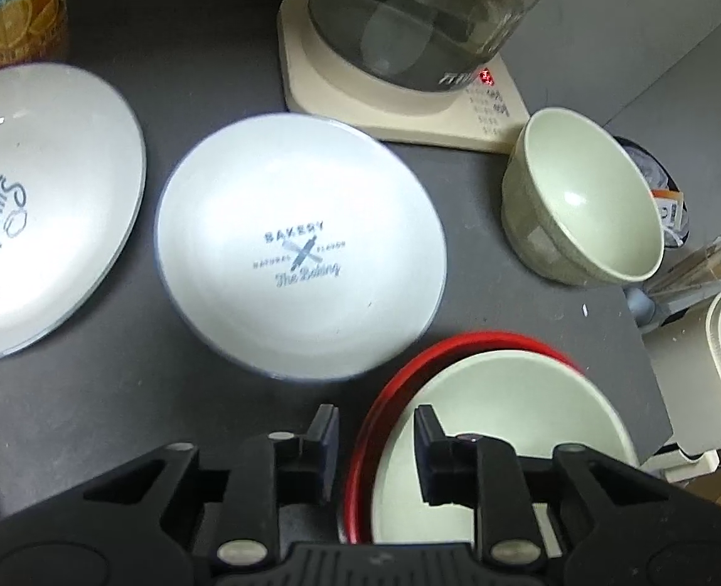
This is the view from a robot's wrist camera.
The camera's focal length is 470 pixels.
please estimate depth for the spot at (465, 450) Answer: 10.1 centimetres
The spot at (287, 357) or the spot at (309, 224), which one's closer? Answer: The spot at (287, 357)
How much more distant from the viewpoint is the spot at (623, 334) than the spot at (430, 58)? Answer: 9.1 centimetres
Compute the norm of the vector from the spot at (623, 334) to the spot at (641, 362). Answer: 3.3 centimetres
